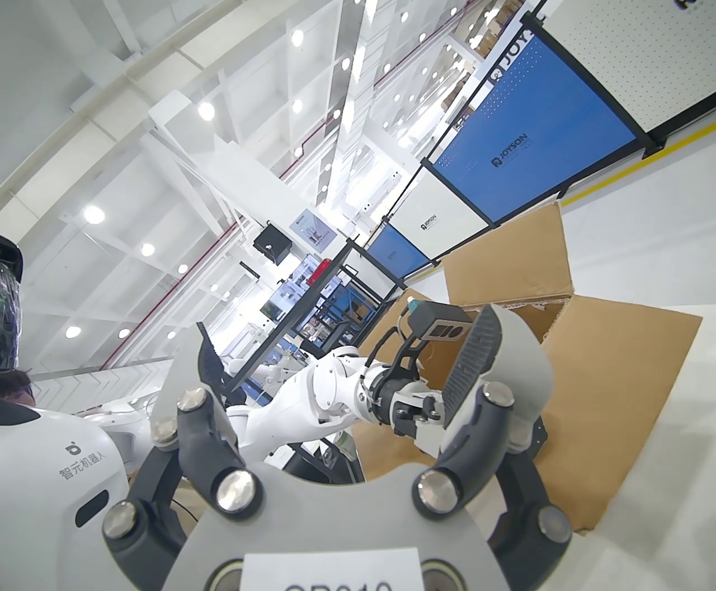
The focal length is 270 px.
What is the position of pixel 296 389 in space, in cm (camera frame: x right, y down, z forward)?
(-8.4, 14.2, 41.7)

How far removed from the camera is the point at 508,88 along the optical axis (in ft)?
5.357

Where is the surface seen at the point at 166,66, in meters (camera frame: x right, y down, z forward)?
(-2.066, -2.603, 2.770)

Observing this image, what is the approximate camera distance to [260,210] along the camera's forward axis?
3982 millimetres

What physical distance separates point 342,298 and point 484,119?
2.338 m

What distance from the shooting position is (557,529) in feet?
0.209

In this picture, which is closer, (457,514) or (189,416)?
(457,514)

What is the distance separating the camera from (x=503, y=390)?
7.4 centimetres

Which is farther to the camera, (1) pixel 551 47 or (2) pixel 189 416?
(1) pixel 551 47

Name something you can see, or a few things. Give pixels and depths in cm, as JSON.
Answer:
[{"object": "box", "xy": [615, 364], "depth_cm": 26.9}]

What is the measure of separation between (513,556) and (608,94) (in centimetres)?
243.9

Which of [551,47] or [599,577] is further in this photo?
[551,47]

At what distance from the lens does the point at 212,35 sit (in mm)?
2826

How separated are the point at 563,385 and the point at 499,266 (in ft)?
0.701

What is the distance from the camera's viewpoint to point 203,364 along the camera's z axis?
98 mm

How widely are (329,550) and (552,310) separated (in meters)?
0.429

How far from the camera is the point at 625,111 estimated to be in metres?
1.458

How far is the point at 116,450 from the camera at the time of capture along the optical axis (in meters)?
0.413
